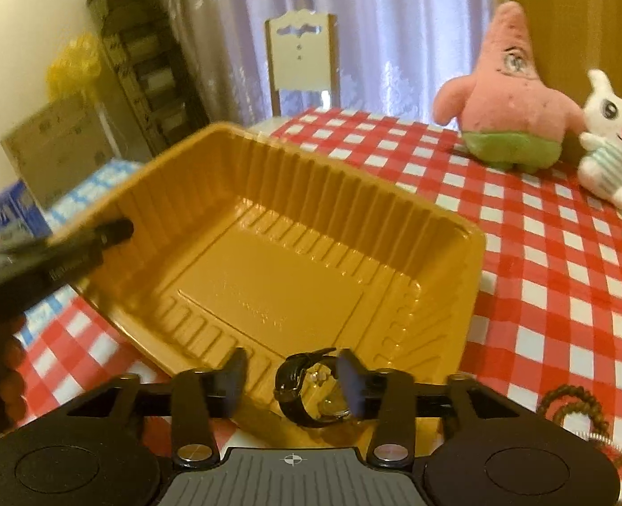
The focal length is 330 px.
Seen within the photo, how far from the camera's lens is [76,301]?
30.0 centimetres

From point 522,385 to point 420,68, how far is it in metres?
1.377

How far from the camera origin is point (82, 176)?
1235 mm

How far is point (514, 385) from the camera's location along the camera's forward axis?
0.200m

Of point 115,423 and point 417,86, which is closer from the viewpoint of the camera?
point 115,423

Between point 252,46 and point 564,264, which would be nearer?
point 564,264

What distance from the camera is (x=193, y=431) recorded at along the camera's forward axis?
6.0 cm

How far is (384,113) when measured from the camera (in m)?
1.418

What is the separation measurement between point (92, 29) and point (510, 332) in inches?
88.42

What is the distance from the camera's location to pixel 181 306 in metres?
0.258

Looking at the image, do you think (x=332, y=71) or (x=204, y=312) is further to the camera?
(x=332, y=71)

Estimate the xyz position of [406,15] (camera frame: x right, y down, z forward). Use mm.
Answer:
(404, -975, 1079)

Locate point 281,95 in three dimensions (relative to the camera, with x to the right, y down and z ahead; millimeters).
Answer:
(-142, -805, 1574)

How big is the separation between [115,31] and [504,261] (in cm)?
214.1

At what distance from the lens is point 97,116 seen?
1.467 meters

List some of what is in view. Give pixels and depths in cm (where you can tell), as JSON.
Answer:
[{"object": "ribbed golden-yellow plastic tray", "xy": [284, 253], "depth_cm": 30.4}, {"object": "red-and-white checked tablecloth", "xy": [561, 271], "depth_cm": 27.1}, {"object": "black-strapped wristwatch", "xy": [309, 389]}]

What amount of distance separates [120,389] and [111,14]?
2197mm

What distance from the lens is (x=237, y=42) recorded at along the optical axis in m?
1.512
